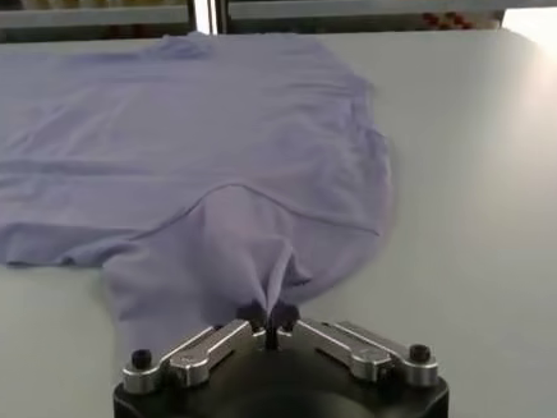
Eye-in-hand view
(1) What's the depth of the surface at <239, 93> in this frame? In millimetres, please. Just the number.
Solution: 506
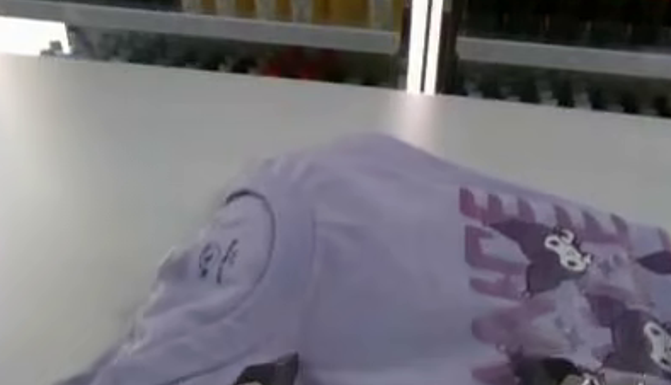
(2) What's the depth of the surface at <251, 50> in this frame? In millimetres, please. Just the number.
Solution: 1361
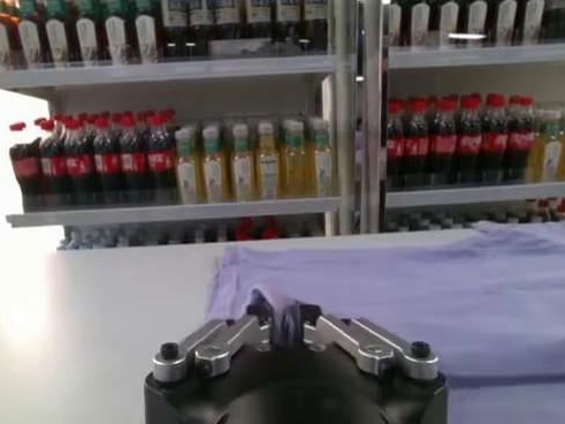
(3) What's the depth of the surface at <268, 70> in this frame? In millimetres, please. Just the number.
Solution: 936
